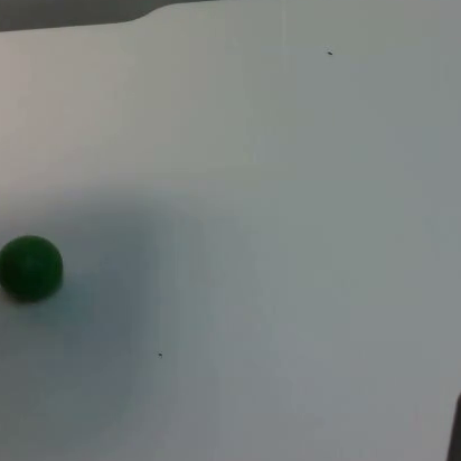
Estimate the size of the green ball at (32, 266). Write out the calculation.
Actual span ~ 4.3 cm
Edge pixels: (0, 282), (59, 253)
Span in pixels = sqrt((59 - 0)**2 + (282 - 253)**2) = 66 px
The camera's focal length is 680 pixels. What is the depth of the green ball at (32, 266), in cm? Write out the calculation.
Depth = focal length * actual span / span in pixels = 680 * 4.3 / 66 = 44.3 cm
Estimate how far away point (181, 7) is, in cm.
72.8
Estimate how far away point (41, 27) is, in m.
0.778
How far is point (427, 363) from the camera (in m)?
0.426
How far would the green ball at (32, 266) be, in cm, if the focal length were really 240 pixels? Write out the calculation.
Depth = focal length * actual span / span in pixels = 240 * 4.3 / 66 = 15.6 cm
